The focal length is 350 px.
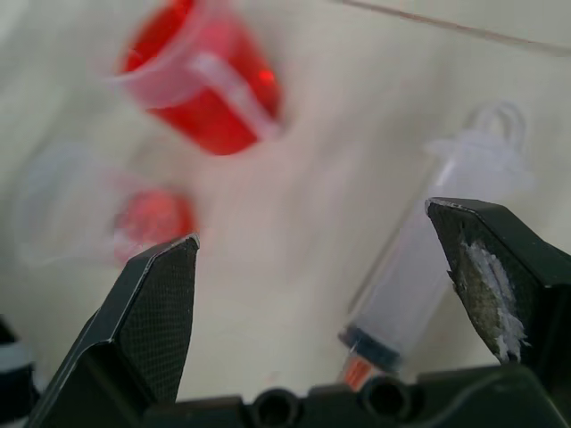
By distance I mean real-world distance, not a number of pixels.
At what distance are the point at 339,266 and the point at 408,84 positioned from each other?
11.5cm

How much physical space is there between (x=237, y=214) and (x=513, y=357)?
0.557ft

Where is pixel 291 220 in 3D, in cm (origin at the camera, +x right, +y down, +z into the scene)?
(0.6, 0.4, 20.6)

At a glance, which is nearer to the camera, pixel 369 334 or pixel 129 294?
pixel 129 294

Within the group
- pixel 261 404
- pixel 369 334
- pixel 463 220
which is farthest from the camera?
pixel 369 334

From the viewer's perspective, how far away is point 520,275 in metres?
0.063

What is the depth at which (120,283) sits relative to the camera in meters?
0.071

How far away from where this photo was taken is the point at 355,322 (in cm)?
16.3

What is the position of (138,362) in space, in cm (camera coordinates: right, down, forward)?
(-2.6, 2.7, 6.3)

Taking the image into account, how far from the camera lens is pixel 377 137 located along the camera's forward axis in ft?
0.663

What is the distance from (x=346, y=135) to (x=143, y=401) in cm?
17.9

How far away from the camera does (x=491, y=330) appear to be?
0.073m

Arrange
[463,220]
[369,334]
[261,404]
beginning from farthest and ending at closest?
[369,334] → [463,220] → [261,404]

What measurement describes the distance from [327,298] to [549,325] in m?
0.130

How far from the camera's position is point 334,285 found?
186mm

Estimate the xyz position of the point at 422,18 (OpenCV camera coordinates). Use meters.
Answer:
(0.088, -0.122, 0.217)

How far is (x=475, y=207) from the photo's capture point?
0.079 m

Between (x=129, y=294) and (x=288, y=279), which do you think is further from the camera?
(x=288, y=279)

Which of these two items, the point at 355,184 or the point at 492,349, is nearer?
the point at 492,349

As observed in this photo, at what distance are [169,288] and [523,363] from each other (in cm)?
7.3

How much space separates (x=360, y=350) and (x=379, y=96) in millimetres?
144

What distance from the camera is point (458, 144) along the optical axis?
179mm

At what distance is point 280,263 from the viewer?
201 mm
